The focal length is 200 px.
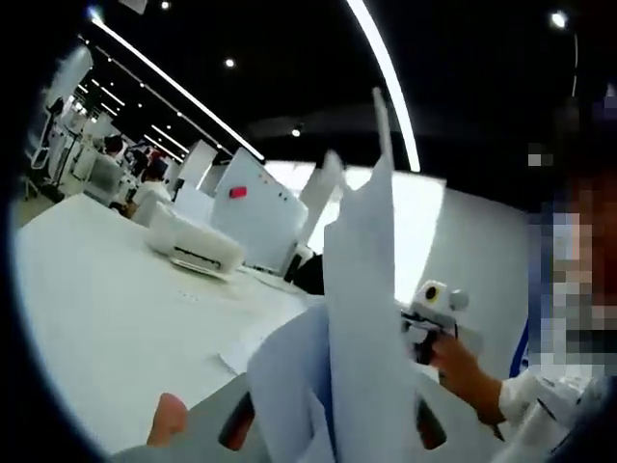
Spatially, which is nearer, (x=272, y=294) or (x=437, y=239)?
(x=272, y=294)

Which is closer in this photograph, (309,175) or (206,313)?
(206,313)

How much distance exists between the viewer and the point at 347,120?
2.57 meters

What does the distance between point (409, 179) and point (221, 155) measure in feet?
18.26

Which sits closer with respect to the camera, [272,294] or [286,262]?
[272,294]

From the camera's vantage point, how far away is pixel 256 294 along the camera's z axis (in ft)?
2.47

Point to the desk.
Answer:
(106,318)

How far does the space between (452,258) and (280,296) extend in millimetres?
2197

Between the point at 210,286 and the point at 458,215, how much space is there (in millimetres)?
2820

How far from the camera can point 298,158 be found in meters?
4.27

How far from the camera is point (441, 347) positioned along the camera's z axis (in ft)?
0.93

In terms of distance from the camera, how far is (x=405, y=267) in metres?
2.42

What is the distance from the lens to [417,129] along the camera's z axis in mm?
2185

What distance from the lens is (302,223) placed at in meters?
1.75

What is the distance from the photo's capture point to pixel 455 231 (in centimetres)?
226.7

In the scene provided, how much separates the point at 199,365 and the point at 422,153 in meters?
3.12

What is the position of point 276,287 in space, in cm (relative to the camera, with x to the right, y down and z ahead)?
(-26.9, 30.0, 105.7)

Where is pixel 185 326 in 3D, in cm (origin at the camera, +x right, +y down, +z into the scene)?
(-26.1, 17.5, 28.3)
